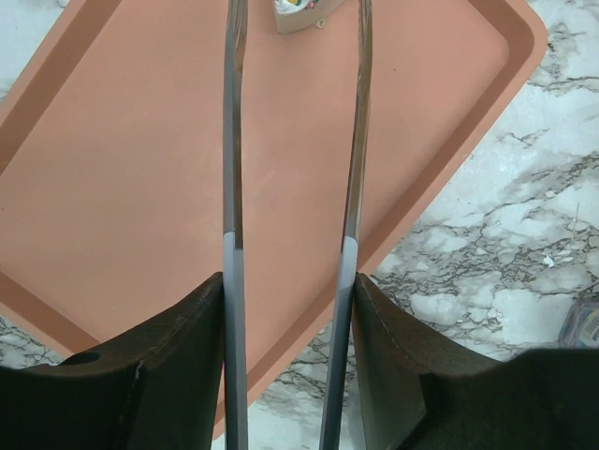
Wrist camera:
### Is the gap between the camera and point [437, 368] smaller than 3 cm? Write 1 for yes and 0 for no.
0

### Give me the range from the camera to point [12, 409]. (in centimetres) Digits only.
4.3

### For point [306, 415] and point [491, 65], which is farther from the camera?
point [306, 415]

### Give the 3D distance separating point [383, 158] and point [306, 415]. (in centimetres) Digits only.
19.4

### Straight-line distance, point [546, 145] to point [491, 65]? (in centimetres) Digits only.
6.9

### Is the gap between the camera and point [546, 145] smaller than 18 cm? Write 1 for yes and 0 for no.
0

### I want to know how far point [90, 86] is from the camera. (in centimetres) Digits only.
25.5

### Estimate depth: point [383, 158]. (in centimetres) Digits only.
25.6

